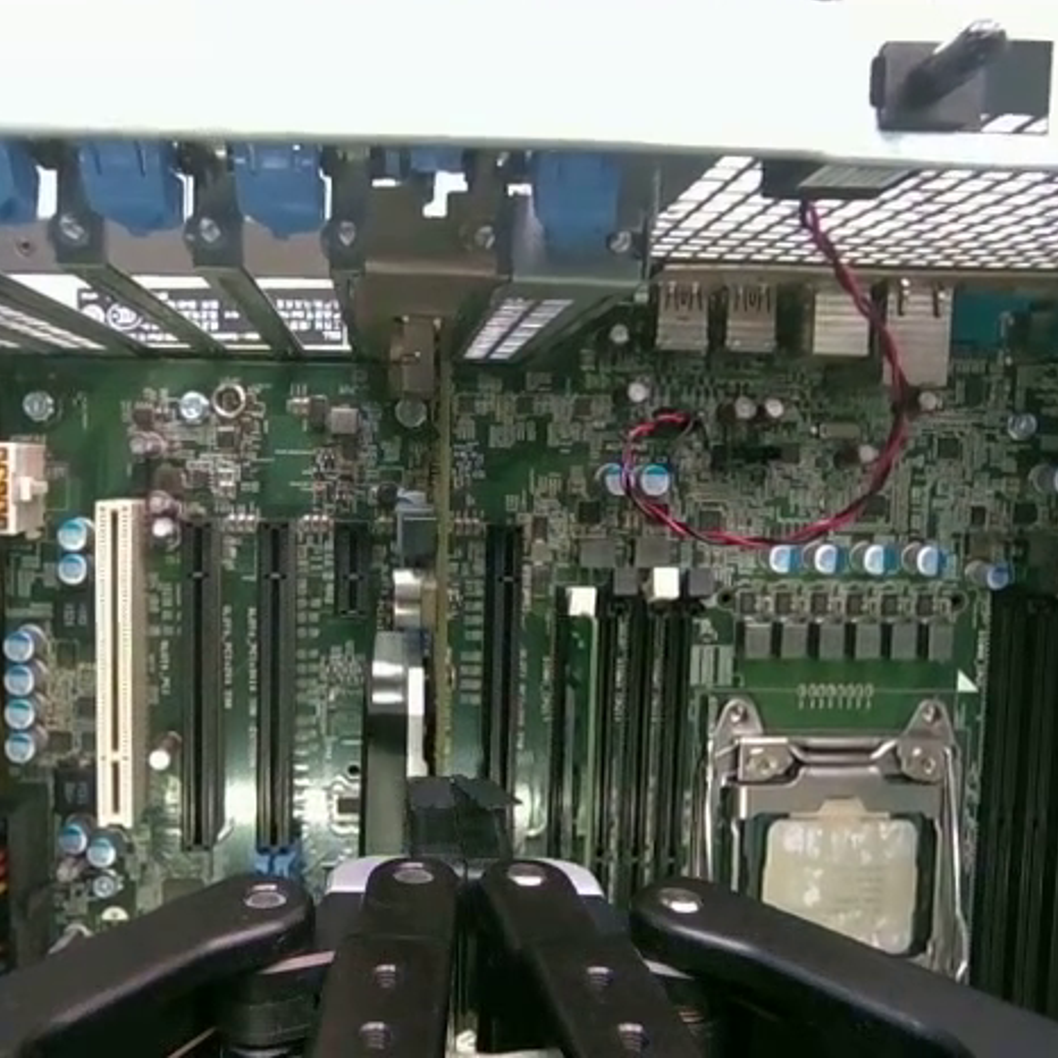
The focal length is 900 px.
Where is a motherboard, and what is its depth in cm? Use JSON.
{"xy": [280, 541], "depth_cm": 23.9}
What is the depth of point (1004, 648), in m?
0.247
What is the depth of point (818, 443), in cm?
24.6
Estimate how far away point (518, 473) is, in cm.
24.5
